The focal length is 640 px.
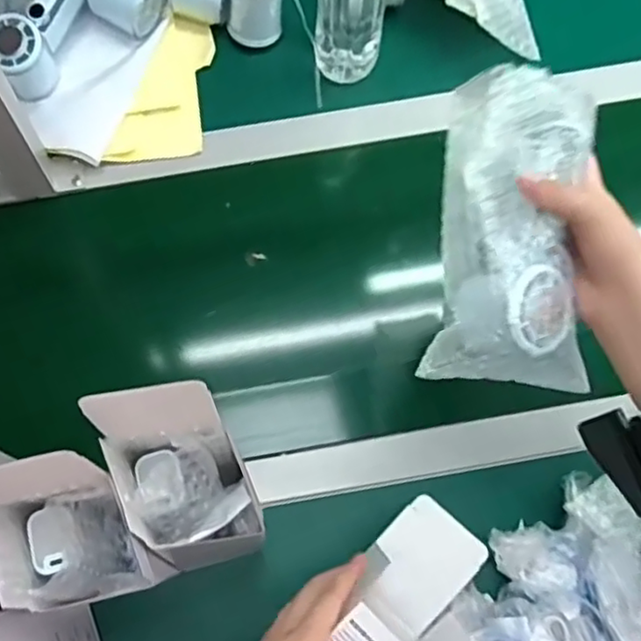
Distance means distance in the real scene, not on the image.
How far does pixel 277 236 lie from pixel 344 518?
77.8cm

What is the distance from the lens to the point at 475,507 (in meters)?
0.552

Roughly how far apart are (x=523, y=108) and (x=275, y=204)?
81.0 centimetres

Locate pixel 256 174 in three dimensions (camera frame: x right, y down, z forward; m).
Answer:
(-0.119, -0.256, 1.204)

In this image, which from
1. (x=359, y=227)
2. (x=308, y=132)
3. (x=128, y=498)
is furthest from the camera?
(x=359, y=227)

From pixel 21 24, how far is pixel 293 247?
671 millimetres

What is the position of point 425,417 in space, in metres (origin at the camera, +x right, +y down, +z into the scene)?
(0.126, 0.120, 0.786)

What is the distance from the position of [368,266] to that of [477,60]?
549 millimetres

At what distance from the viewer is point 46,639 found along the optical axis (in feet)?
1.277

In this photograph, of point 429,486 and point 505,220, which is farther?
point 429,486

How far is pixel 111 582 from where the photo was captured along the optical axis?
0.366 metres

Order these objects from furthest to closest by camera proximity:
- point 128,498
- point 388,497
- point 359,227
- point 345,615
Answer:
1. point 359,227
2. point 388,497
3. point 345,615
4. point 128,498

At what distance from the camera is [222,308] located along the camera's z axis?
127.2cm

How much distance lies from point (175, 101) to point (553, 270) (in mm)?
440

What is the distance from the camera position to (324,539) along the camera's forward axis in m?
0.548

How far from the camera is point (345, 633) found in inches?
15.98

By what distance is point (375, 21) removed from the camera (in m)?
0.684

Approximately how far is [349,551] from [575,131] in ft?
1.210

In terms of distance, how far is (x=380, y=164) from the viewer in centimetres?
114.9

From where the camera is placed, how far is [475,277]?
427 mm

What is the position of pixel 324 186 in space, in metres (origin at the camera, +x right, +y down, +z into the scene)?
(0.002, -0.233, 1.197)

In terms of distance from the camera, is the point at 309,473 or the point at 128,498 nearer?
the point at 128,498

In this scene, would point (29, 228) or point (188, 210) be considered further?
point (188, 210)
